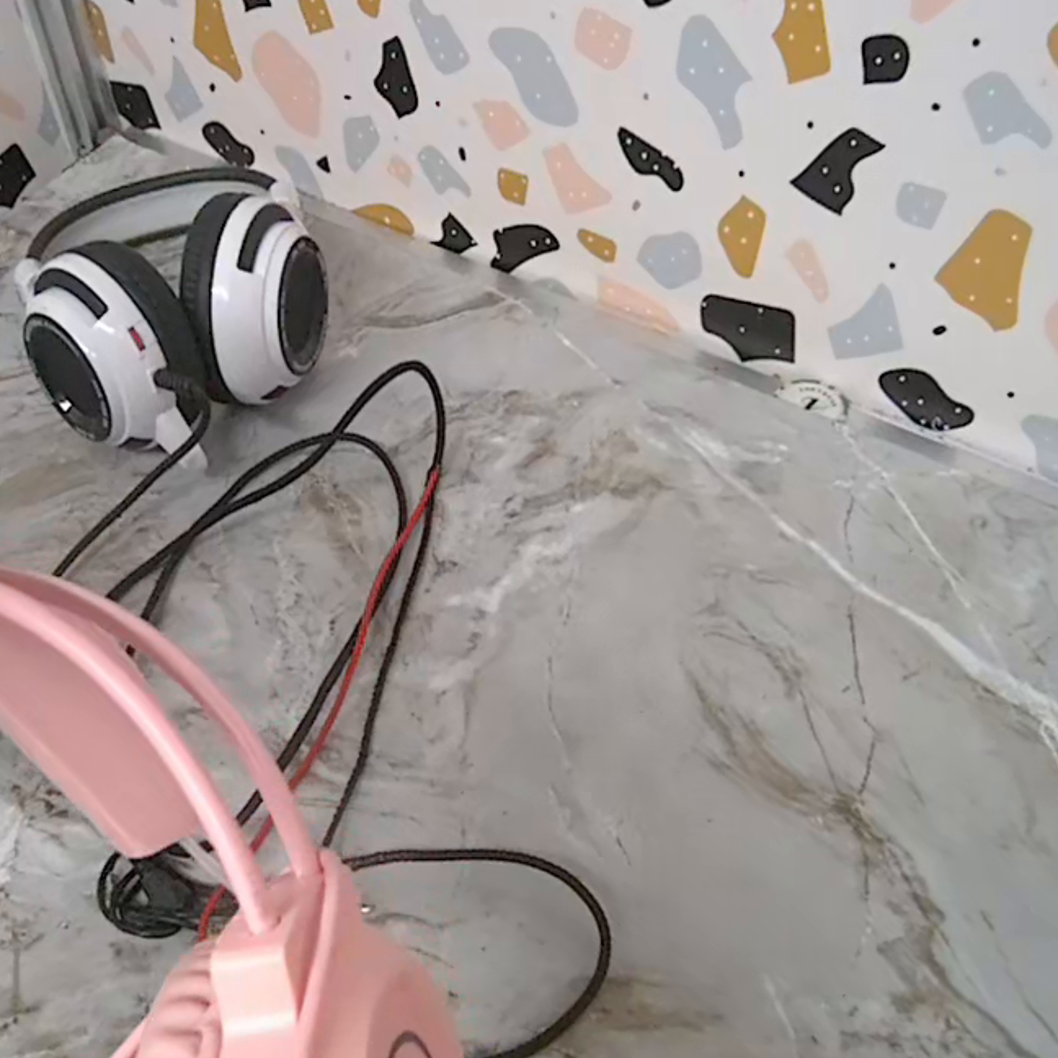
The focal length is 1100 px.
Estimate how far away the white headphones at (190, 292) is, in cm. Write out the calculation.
Physical span ≈ 15.2 cm
Opposite edges: (34, 371), (305, 235)
Apparent span = sqrt((305 - 34)^2 + (371 - 235)^2) = 303 px
Distance = focal length * physical span / apparent span = 1100 * 15.2 / 303 = 55.2 cm
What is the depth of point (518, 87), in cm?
61.2
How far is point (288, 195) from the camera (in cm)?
59.9
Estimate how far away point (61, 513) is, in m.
0.58
